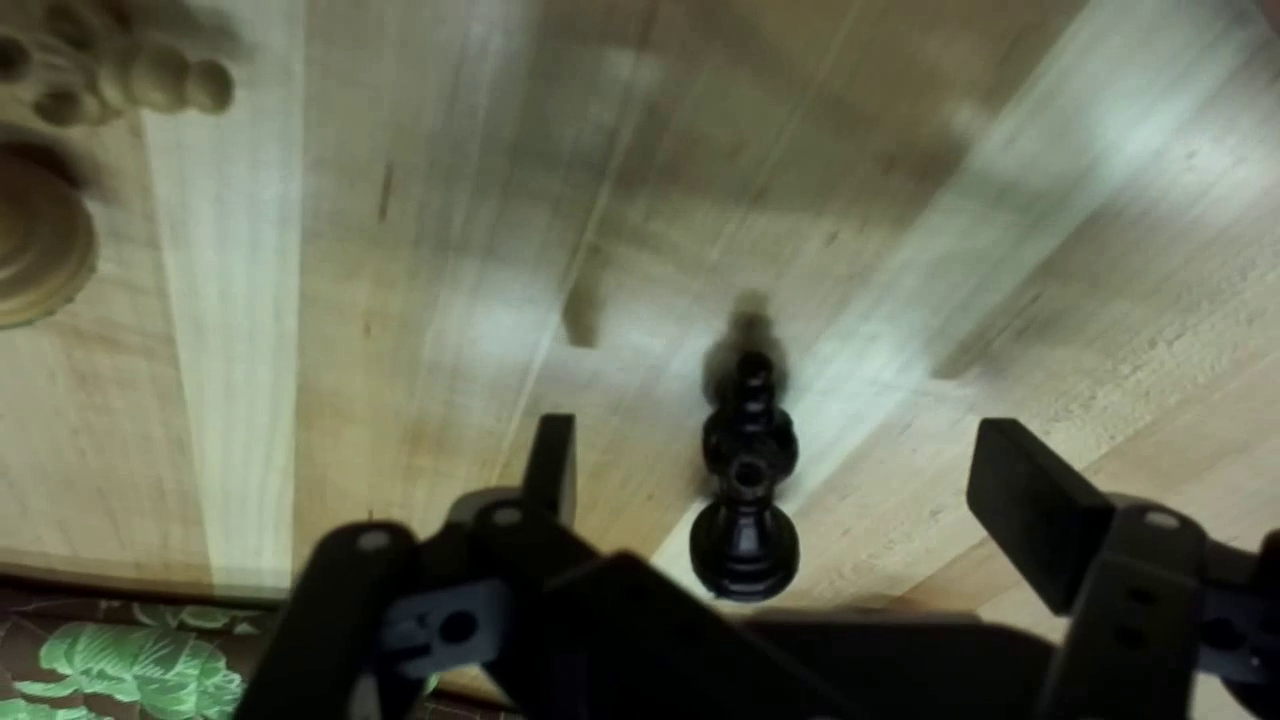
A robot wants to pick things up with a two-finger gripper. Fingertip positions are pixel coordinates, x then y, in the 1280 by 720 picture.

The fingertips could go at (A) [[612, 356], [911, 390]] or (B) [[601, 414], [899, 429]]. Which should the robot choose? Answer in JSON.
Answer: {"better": "B", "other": "slips"}

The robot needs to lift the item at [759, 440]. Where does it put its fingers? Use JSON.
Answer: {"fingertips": [[653, 450], [830, 466]]}

